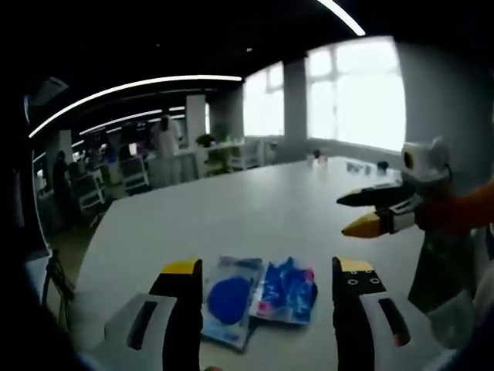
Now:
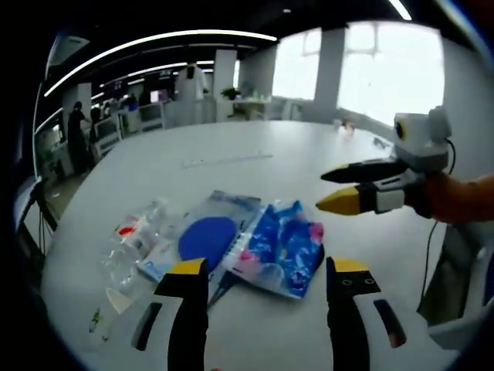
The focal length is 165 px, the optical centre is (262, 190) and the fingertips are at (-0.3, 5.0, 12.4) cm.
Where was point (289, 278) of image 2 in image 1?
[296, 312]
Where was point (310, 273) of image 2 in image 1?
[310, 305]
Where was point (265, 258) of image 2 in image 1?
[277, 303]
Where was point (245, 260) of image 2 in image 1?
[263, 306]
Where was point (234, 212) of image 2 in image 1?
[243, 273]
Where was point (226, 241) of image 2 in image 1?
[244, 296]
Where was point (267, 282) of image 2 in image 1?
[282, 317]
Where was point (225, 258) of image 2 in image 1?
[248, 308]
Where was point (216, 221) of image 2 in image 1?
[232, 281]
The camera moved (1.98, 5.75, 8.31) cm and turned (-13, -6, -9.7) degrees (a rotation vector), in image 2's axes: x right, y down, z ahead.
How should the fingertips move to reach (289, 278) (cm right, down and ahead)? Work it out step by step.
Match in image 1: (296, 312)
Lens distortion: too large to triangulate
Depth by eye ~ 16.5 cm
Right of the camera ~ 2.9 cm
Down from the camera ~ 9.9 cm
Offset = (right, down, depth) - fingertips = (2.9, 9.9, 16.5) - (-0.3, 5.0, 12.4) = (3.2, 4.9, 4.1) cm
If I closed now, would that point be between the fingertips? no
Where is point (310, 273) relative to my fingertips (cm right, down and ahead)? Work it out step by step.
Match in image 1: (310, 305)
Lens distortion: too large to triangulate
Depth by eye ~ 17.9 cm
Right of the camera ~ 5.9 cm
Down from the camera ~ 10.3 cm
Offset = (right, down, depth) - fingertips = (5.9, 10.3, 17.9) - (-0.3, 5.0, 12.4) = (6.2, 5.3, 5.5) cm
If I closed now, would that point be between the fingertips? no
